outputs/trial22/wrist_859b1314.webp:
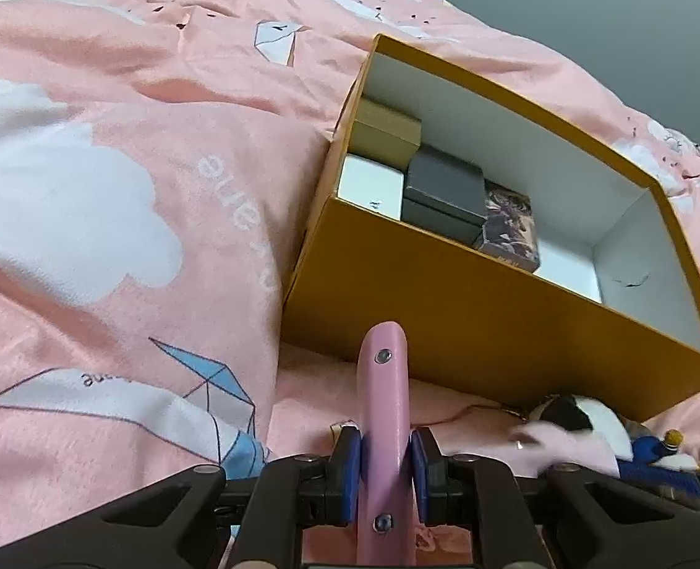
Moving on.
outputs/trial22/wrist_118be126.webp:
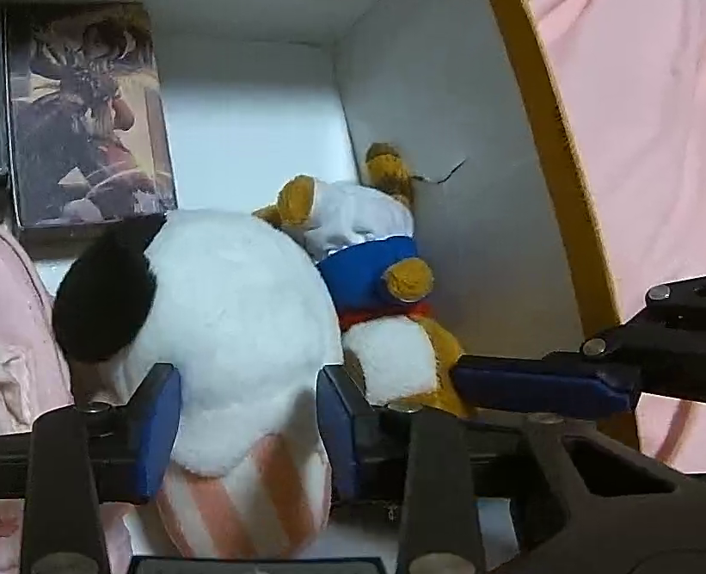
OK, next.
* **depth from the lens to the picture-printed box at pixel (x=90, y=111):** 8.0 in
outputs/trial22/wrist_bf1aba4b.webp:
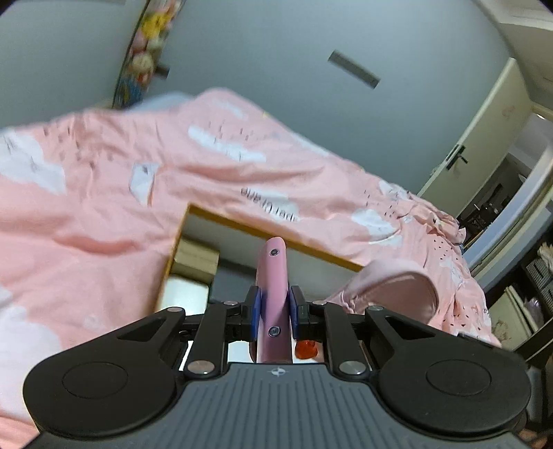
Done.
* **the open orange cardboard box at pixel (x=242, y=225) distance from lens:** 12.9 in
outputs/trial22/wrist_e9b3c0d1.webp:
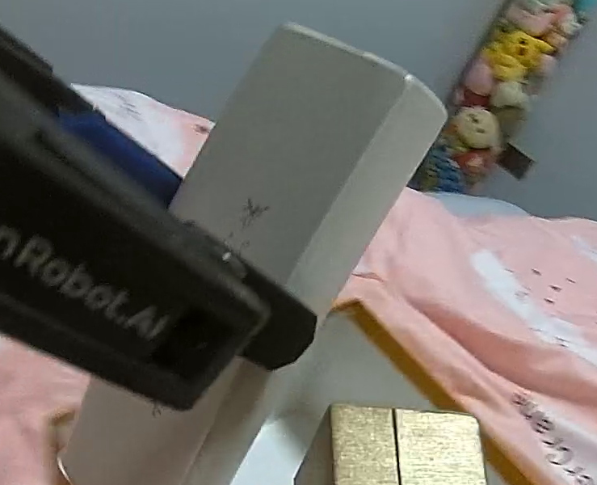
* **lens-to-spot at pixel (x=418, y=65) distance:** 78.4 in
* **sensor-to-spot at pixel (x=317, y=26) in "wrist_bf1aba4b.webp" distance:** 56.2 in
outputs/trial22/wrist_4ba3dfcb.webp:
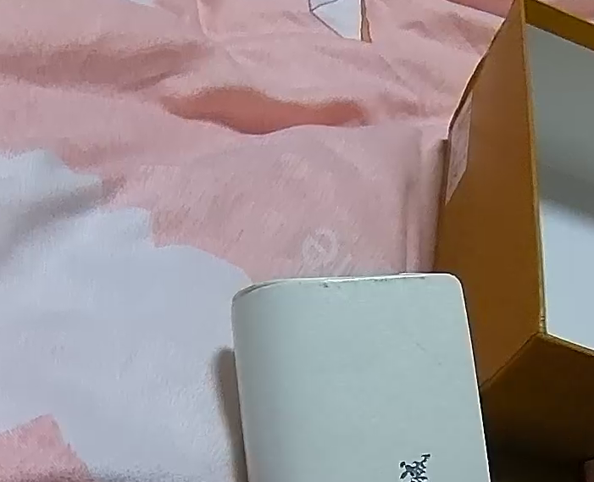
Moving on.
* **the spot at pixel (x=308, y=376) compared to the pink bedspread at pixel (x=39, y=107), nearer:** The spot at pixel (x=308, y=376)
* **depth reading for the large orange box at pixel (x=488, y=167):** 10.6 in
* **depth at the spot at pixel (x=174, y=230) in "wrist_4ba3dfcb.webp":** 8.7 in
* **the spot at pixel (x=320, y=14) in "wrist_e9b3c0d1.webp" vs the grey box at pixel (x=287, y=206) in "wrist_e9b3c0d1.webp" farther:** The spot at pixel (x=320, y=14) in "wrist_e9b3c0d1.webp"
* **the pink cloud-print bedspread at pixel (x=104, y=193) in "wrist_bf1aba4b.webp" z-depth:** 13.1 in
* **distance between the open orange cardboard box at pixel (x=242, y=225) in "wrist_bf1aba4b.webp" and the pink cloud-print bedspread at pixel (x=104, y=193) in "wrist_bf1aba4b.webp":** 9.1 in
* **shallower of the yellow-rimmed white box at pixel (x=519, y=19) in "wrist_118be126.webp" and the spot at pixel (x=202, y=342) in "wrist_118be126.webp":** The spot at pixel (x=202, y=342) in "wrist_118be126.webp"
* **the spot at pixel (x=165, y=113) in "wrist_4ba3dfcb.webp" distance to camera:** 12.4 in
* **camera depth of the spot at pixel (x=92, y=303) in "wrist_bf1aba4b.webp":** 7.9 in
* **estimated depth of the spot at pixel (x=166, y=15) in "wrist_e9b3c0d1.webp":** 55.2 in
